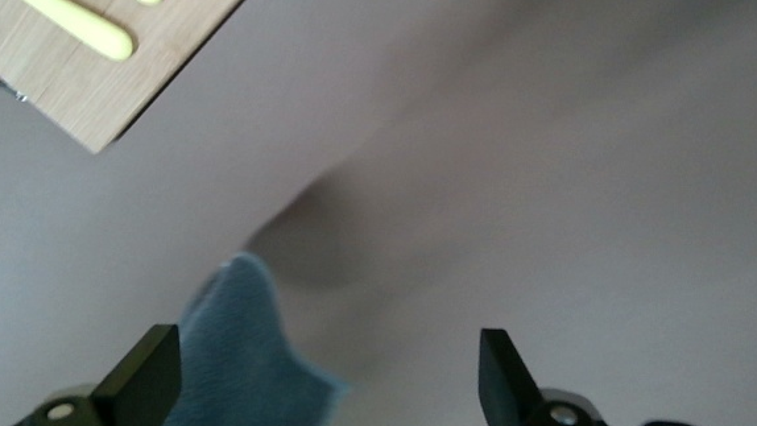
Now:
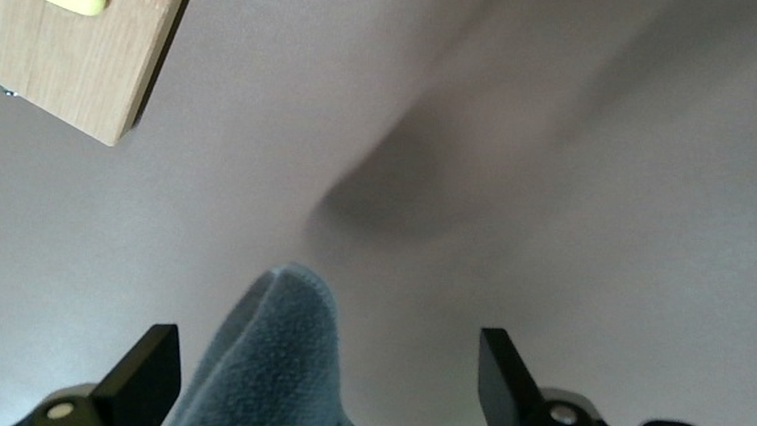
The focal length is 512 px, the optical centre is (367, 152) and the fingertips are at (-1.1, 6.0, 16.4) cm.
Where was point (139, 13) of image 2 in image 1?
[153, 65]
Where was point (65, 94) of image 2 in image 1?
[71, 107]
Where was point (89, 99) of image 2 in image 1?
[90, 115]
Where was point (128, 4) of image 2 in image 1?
[147, 58]
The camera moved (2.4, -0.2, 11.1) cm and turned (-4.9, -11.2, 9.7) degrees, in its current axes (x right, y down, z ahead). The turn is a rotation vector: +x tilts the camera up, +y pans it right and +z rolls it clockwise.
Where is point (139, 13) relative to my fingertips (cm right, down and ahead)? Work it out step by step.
In image 1: (153, 65)
Lens distortion: small
With the camera's turn undone = (153, 65) rotated by (4.9, 11.2, -9.7) degrees = (246, 54)
Disparity in x = 246 - 139 = 107 px
Pixels from centre = 246 - 367 = -121 px
Depth = (focal length * move right - pixels from centre * move ahead) / disparity = (512 * 2.4 - (-121) * 11.1) / 107 = (1228.8 - (-1343.1)) / 107 = 2571.9 / 107 = 24.0 cm
Right of the camera = (x - centre x) * depth / focal length = (139 - 367) * 24.0 / 512 = -10.7 cm
Down from the camera = (y - centre y) * depth / focal length = (13 - 152) * 24.0 / 512 = -6.5 cm
Offset = (right, down, depth) - fingertips = (-10.7, -6.5, 24.0) - (-1.1, 6.0, 16.4) = (-9.6, -12.5, 7.6) cm
Between the fingers? no
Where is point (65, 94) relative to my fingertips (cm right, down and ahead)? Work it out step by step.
In image 1: (71, 107)
Lens distortion: small
With the camera's turn undone = (71, 107) rotated by (4.9, 11.2, -9.7) degrees = (184, 107)
Disparity in x = 184 - 65 = 119 px
Pixels from centre = 184 - 367 = -183 px
Depth = (focal length * move right - pixels from centre * move ahead) / disparity = (512 * 2.4 - (-183) * 11.1) / 119 = (1228.8 - (-2031.3)) / 119 = 3260.1 / 119 = 27.4 cm
Right of the camera = (x - centre x) * depth / focal length = (65 - 367) * 27.4 / 512 = -16.2 cm
Down from the camera = (y - centre y) * depth / focal length = (94 - 152) * 27.4 / 512 = -3.1 cm
Offset = (right, down, depth) - fingertips = (-16.2, -3.1, 27.4) - (-1.1, 6.0, 16.4) = (-15.1, -9.1, 11.0) cm
Between the fingers? no
